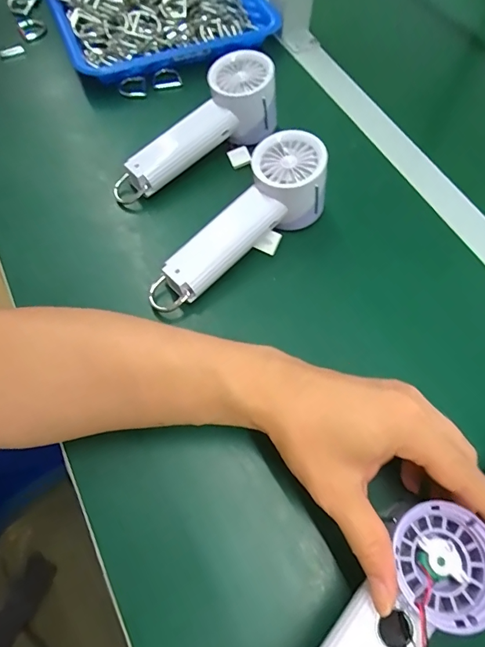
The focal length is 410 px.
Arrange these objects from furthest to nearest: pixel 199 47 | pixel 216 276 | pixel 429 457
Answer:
pixel 199 47
pixel 216 276
pixel 429 457

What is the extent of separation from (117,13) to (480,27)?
658 mm

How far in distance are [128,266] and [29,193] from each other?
0.134 m

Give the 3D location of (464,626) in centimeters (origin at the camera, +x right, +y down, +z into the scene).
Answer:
(11.8, 16.0, 21.7)

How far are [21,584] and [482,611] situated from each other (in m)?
0.380

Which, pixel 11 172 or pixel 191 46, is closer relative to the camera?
pixel 11 172

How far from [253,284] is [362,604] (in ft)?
0.811

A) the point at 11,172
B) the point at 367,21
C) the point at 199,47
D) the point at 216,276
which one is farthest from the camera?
the point at 367,21

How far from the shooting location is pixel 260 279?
1.225 ft

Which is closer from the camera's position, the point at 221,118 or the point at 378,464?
the point at 378,464

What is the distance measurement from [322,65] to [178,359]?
0.430 m

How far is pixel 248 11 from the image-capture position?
1.729 ft

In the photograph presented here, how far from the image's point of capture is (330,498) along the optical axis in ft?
0.759

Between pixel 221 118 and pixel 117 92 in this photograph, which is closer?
pixel 221 118

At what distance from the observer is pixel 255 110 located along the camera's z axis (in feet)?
1.306

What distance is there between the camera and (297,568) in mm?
279

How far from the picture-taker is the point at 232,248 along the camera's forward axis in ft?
1.125

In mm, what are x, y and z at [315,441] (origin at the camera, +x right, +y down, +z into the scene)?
(42, 68, 234)

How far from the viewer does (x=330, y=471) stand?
231mm

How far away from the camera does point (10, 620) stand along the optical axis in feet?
1.184

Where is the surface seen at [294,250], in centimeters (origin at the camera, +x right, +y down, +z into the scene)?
(4.8, -6.8, 38.1)

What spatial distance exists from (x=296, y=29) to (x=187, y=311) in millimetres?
397

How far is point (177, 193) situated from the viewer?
0.411 m
